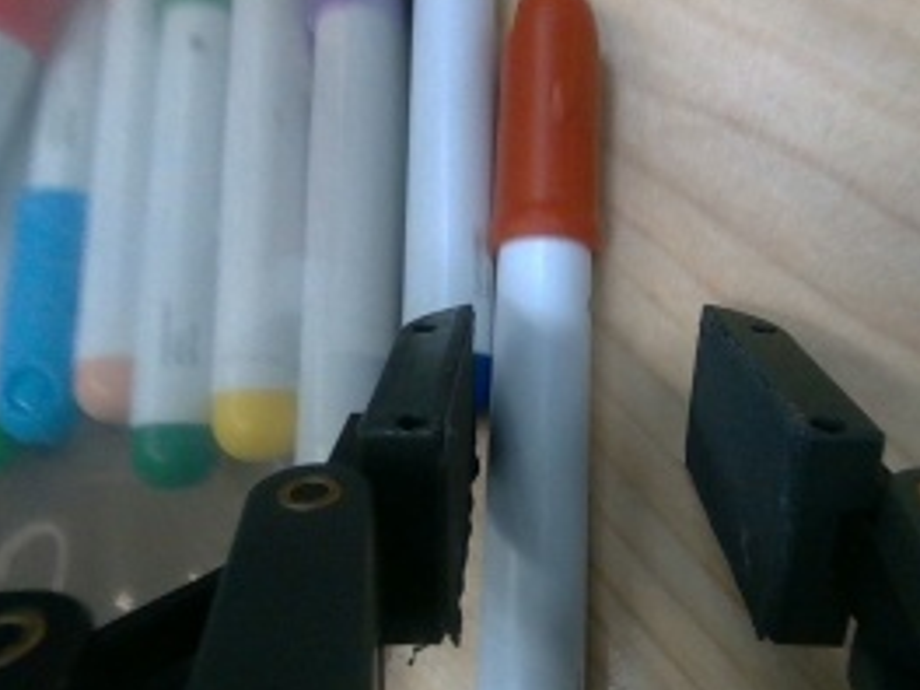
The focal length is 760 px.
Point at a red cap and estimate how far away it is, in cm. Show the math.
Pixel: (550, 71)
Edge pixels: (503, 112), (601, 117)
Span in the image = sqrt((601 - 503)**2 + (117 - 112)**2) = 98 px
Actual span ~ 1.6 cm
Depth = focal length * actual span / span in the image = 760 * 1.6 / 98 = 12.4 cm
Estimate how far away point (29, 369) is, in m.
0.137
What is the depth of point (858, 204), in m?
0.112
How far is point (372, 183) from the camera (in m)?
0.129
